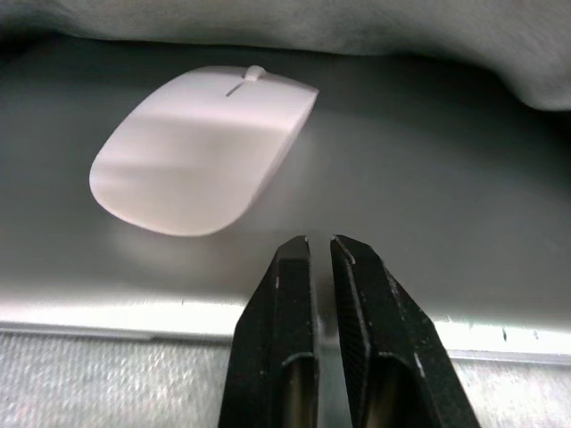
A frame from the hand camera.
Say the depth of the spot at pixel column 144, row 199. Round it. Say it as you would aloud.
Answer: Eleven centimetres
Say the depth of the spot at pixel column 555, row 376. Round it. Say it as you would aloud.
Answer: Nine centimetres
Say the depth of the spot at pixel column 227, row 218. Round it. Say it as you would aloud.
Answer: Ten centimetres
